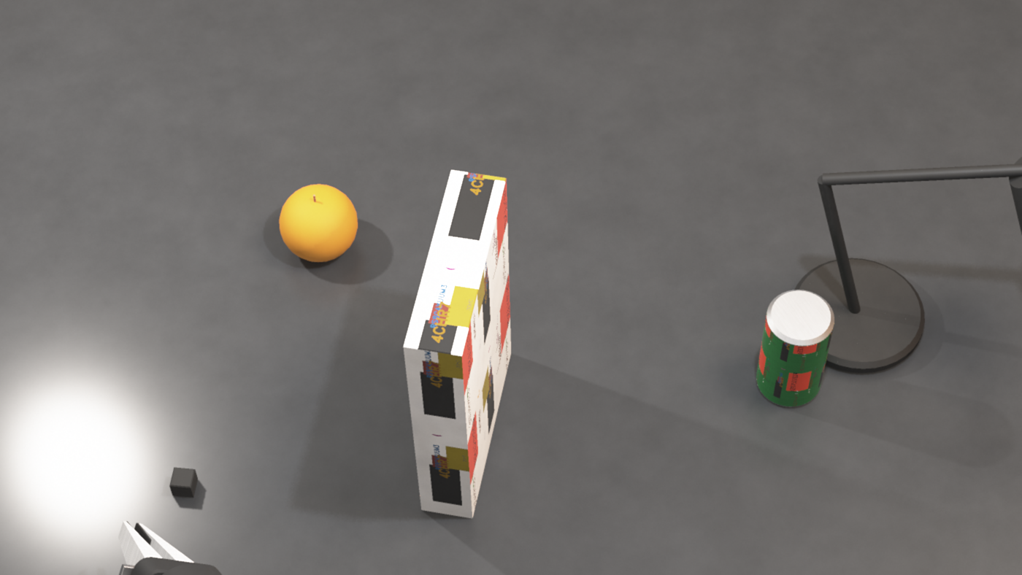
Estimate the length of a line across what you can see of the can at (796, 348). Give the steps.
Real size ≈ 6.4 cm
Endpoints: (762, 342), (826, 354)
Size in pixels = √((826 - 762)² + (354 - 342)²) = 65 px
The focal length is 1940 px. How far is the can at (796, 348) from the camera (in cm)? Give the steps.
Depth = focal length · real size / size in pixels = 1940 · 6.4 / 65 = 191.0 cm
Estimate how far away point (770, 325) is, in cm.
189.0
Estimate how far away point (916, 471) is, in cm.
193.0
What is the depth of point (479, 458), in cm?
189.3
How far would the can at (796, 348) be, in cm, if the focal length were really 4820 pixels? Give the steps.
Depth = focal length · real size / size in pixels = 4820 · 6.4 / 65 = 474.6 cm
